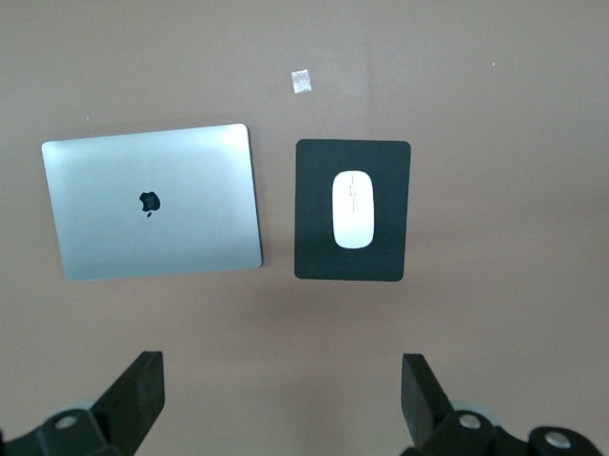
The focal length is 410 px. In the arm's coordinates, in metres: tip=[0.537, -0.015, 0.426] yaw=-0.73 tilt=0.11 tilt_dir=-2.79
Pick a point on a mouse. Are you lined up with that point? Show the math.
Mouse: at (352, 209)
Going straight down, the gripper lands at: (317, 198)
Error right in the picture ≈ 0.051 m
Error up in the picture ≈ -0.016 m
Picture right, in the arm's axes = (cos(yaw), sin(yaw)) = (cos(-0.73), sin(-0.73)) = (0.745, -0.667)
Picture up, in the arm's axes = (-sin(yaw), cos(yaw)) = (0.667, 0.745)
Move = error right × picture right + error up × picture up = 0.051 × (0.745, -0.667) + (-0.016) × (0.667, 0.745) = (0.027, -0.046) m
New position = tip + move = (0.537, -0.015) + (0.027, -0.046) = (0.564, -0.061) m
Distance to move = √(0.027² + (-0.046)²) = 0.053 m
Lined up (within 0.02 m)? 0.053 ≥ 0.02, so no
